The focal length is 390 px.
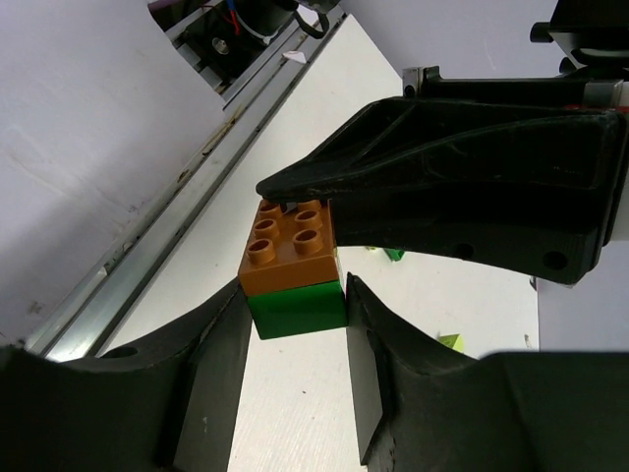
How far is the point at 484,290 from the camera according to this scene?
68.9 centimetres

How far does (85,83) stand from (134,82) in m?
0.041

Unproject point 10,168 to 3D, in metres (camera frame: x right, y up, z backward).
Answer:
(-0.208, 0.050, -0.260)

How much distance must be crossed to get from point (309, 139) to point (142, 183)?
23.2cm

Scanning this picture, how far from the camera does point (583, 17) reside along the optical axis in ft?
0.602

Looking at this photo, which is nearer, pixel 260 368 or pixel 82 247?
pixel 82 247

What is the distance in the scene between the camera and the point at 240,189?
1.285 ft

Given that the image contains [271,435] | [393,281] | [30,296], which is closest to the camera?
[30,296]

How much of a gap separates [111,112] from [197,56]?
5.14 inches

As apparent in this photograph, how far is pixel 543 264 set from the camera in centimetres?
14.4

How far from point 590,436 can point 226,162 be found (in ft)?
1.306

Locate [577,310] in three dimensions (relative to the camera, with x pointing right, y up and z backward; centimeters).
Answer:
(53.7, -14.0, -77.8)

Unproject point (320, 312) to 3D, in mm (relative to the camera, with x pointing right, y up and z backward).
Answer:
(2, -24, -131)

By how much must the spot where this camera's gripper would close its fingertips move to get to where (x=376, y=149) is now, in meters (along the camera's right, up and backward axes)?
(0.032, 0.055, -0.010)

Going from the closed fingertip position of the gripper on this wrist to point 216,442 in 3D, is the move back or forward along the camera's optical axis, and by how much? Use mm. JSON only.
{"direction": "back", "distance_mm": 61}

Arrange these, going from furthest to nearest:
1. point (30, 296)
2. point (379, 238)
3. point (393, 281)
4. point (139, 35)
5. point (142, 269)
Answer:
1. point (393, 281)
2. point (139, 35)
3. point (142, 269)
4. point (30, 296)
5. point (379, 238)

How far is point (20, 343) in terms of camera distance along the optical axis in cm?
23.6

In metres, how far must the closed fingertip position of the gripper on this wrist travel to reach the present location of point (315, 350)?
0.263

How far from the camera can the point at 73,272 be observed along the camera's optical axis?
26.6 centimetres

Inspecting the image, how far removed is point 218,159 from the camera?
392 millimetres

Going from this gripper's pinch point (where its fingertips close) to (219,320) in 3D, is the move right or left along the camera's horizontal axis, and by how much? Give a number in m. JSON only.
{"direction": "left", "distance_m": 0.018}

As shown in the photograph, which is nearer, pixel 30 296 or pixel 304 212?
pixel 304 212

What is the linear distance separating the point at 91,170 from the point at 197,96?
0.137 metres

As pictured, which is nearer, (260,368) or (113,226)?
(113,226)

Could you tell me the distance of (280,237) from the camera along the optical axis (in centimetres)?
13.9

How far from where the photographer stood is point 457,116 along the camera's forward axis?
157 mm

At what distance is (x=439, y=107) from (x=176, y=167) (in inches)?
10.07
